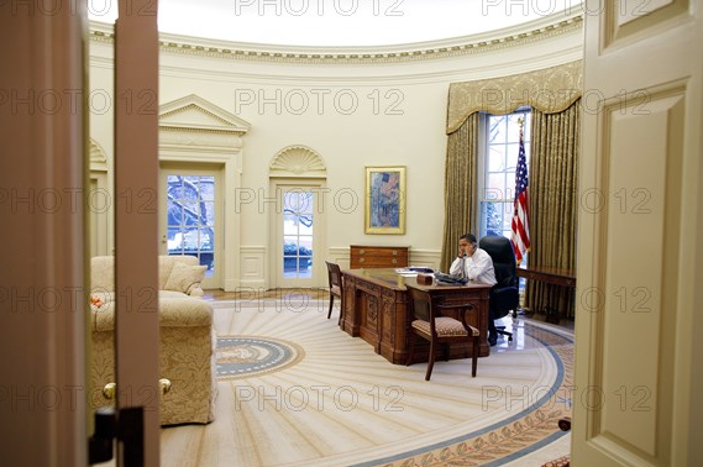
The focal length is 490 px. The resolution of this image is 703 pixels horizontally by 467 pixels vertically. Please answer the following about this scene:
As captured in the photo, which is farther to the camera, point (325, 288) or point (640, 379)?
point (325, 288)

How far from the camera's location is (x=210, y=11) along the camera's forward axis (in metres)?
9.89

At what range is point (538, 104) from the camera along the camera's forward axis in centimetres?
844

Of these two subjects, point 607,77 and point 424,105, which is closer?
point 607,77

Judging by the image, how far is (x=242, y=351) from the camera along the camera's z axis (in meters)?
5.95

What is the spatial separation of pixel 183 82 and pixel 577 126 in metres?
7.50

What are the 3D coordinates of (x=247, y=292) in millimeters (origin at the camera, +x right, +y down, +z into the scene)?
(-2158, 1221, 10260)

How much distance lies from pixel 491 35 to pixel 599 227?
876 centimetres

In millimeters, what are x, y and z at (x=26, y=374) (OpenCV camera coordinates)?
(-626, 272, 953)

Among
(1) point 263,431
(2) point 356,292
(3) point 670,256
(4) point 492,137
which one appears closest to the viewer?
(3) point 670,256

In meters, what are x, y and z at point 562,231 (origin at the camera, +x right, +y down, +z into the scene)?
(3.45, -0.03, 8.01)

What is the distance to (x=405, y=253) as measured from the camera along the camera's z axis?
32.7 ft

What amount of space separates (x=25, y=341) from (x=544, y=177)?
842 centimetres

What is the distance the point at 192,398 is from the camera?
149 inches

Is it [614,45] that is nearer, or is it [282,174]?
[614,45]

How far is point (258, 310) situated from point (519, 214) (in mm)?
4707

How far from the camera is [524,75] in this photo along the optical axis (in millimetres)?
8774

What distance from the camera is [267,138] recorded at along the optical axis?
1040cm

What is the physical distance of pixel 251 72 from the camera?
1045 centimetres

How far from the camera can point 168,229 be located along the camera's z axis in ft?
33.8

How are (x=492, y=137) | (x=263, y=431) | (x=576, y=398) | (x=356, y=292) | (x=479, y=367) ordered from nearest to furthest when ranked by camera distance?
(x=576, y=398) < (x=263, y=431) < (x=479, y=367) < (x=356, y=292) < (x=492, y=137)

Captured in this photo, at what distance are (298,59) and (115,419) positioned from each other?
10.4 m

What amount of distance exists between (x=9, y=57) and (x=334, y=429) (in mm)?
3428
